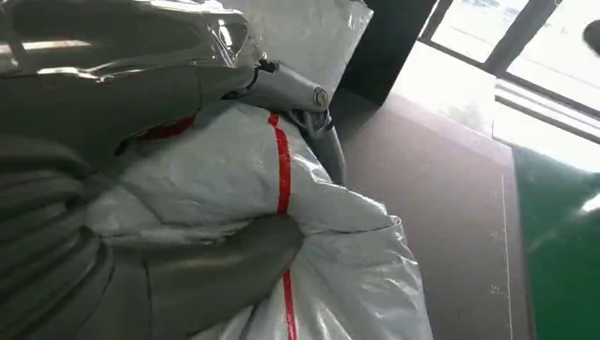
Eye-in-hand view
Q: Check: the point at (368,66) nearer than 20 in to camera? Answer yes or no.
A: Yes
